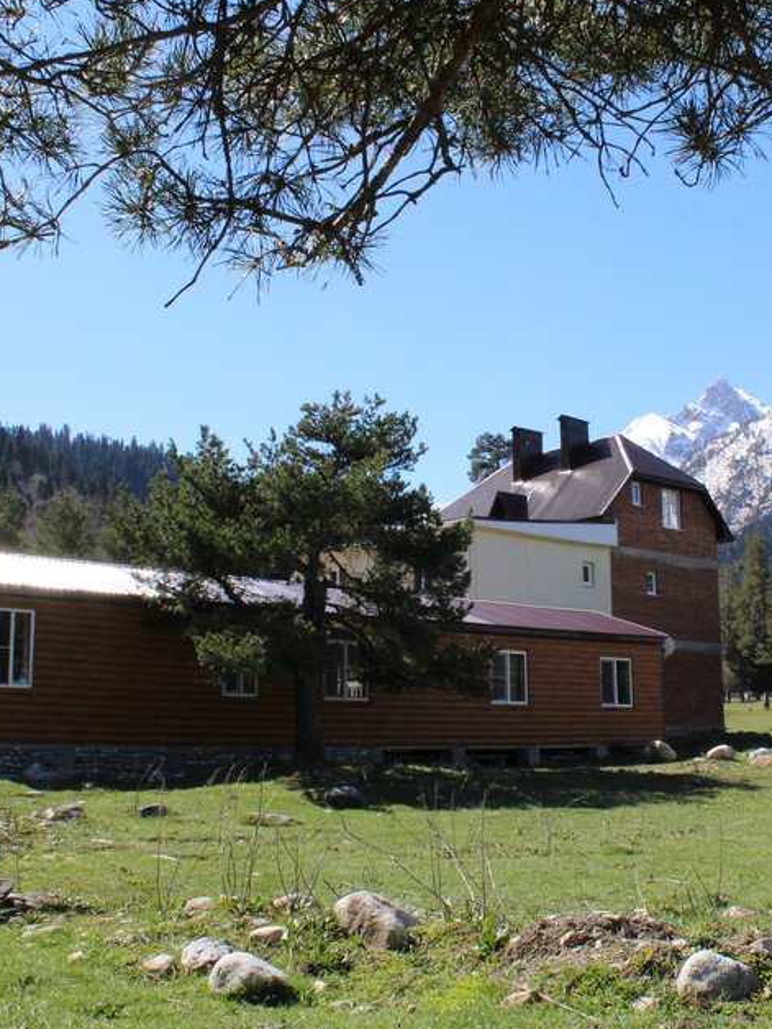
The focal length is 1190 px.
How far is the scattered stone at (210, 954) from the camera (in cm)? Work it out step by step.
Opposite edges: (183, 971), (224, 939)
True span ≈ 30.2 cm
Span in pixels = √((224 − 183)² + (971 − 939)²) = 52 px
Depth = focal length × true span / span in pixels = 1190 × 30.2 / 52 = 691.1 cm
